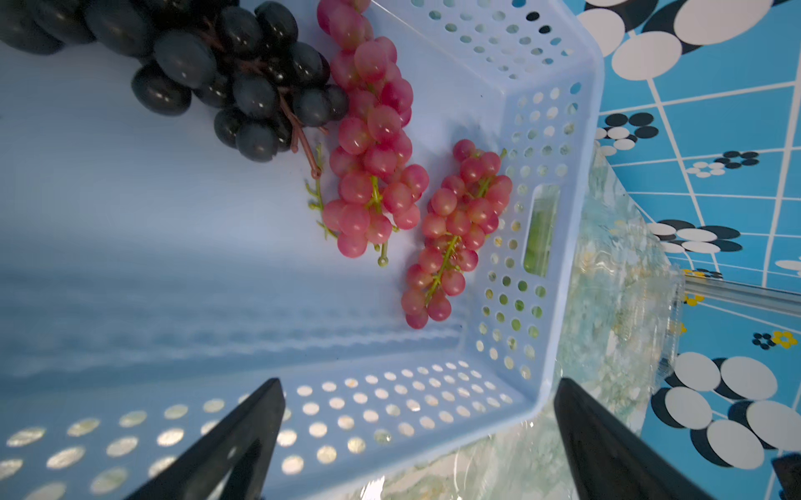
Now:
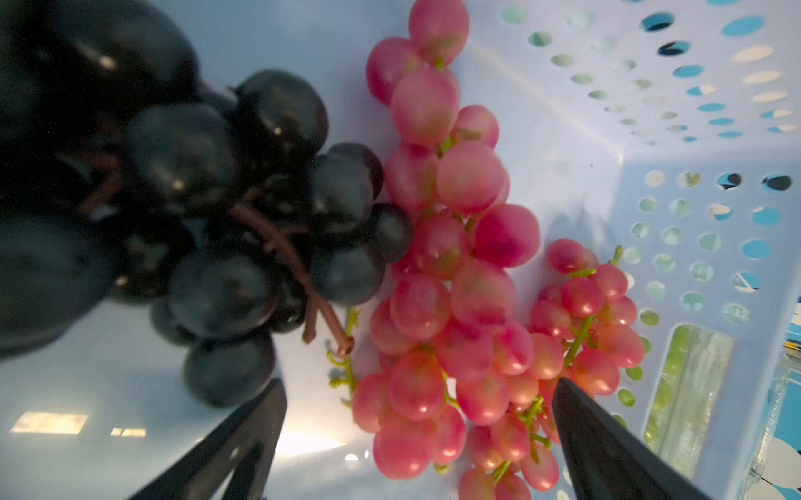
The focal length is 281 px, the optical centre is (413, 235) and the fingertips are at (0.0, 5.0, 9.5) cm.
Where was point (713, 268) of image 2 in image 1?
[551, 147]
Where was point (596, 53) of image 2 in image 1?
[464, 20]
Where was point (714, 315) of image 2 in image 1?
[551, 175]
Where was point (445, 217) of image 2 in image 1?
[364, 90]
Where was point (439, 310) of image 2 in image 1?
[363, 132]
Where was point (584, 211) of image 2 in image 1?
[480, 128]
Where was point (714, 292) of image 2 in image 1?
[552, 161]
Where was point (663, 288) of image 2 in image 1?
[529, 168]
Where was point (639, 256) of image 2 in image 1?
[516, 153]
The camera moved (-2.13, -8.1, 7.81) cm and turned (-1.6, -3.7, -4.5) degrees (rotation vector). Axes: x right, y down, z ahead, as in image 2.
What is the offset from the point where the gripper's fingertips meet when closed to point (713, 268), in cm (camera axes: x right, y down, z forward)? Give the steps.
Match in image 1: (551, 147)
Lens distortion: small
Without the rotation = (551, 147) rotated by (1.6, 3.7, 4.5) degrees = (583, 147)
Parallax in x = 583 − 713 = -130 px
Pixels from centre = 583 − 413 = 170 px
Depth = (focal length × move right − pixels from centre × move ahead) / parallax = (281 × (-2.13) − 170 × 7.81) / (-130) = (-598.53 − 1327.7) / (-130) = -1926.23 / (-130) = 14.8 cm
Right of the camera = (x − centre x) × depth / focal length = (713 − 413) × 14.8 / 281 = 15.8 cm
Down from the camera = (y − centre y) × depth / focal length = (268 − 235) × 14.8 / 281 = 1.7 cm
Offset = (right, down, depth) − fingertips = (15.8, 1.7, 14.8) − (0.0, 5.0, 9.5) = (15.8, -3.3, 5.3) cm
Between the fingers? no
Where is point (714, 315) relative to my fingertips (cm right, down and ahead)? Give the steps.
Match in image 1: (551, 175)
Lens distortion: small
Without the rotation = (551, 175) rotated by (1.6, 3.7, 4.5) degrees = (580, 177)
Parallax in y = 177 − 315 = -138 px
Pixels from centre = 177 − 235 = -58 px
Depth = (focal length × move down − pixels from centre × move ahead) / parallax = (281 × (-8.1) − (-58) × 7.81) / (-138) = (-2276.1 − (-452.98)) / (-138) = -1823.12 / (-138) = 13.2 cm
Right of the camera ≈ 14.1 cm
Down from the camera ≈ 3.6 cm
Offset = (right, down, depth) − fingertips = (14.1, 3.6, 13.2) − (0.0, 5.0, 9.5) = (14.1, -1.4, 3.7) cm
Between the fingers? no
